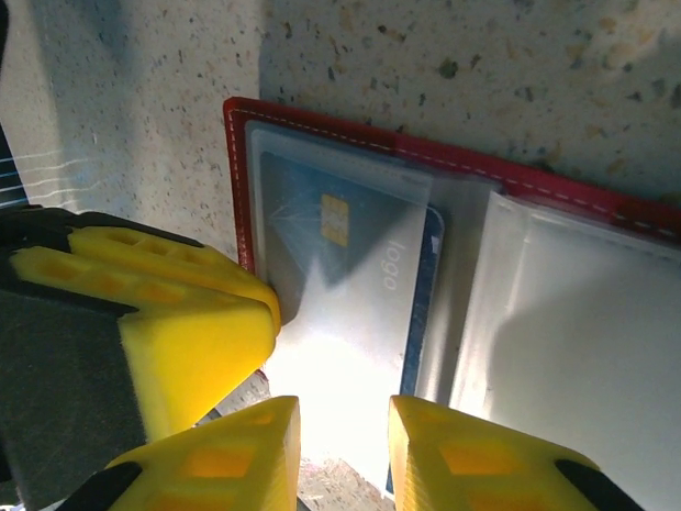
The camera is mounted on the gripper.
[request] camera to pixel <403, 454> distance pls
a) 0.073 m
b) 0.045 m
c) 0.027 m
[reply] a
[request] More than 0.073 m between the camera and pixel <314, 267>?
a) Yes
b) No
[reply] a
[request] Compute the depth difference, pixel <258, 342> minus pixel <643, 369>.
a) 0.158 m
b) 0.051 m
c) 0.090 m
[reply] b
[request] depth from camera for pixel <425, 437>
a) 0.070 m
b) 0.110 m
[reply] a
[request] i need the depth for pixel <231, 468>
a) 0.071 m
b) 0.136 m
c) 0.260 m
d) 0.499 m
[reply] a
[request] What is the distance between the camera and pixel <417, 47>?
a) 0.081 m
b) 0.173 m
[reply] a
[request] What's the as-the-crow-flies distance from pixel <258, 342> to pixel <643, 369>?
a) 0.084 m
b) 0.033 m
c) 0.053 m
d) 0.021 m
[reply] a
